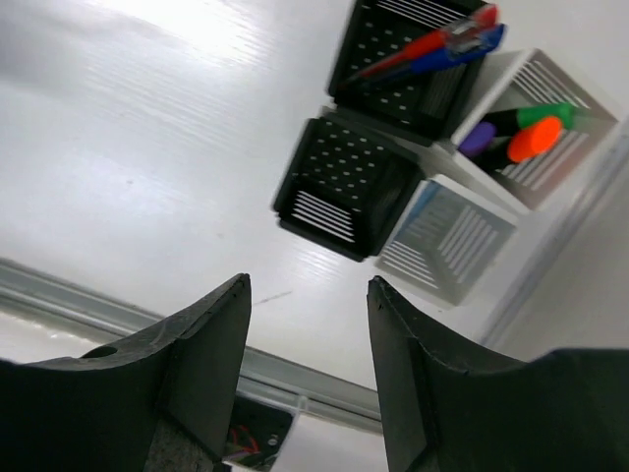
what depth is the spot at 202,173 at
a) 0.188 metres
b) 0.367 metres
b)
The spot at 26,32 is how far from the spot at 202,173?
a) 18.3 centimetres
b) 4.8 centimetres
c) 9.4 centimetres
a)
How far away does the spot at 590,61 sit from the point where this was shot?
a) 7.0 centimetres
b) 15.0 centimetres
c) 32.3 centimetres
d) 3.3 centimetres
c)
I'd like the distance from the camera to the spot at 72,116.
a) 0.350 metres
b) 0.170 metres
a)
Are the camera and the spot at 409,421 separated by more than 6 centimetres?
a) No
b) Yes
b)
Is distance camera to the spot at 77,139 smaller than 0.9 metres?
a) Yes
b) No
a)
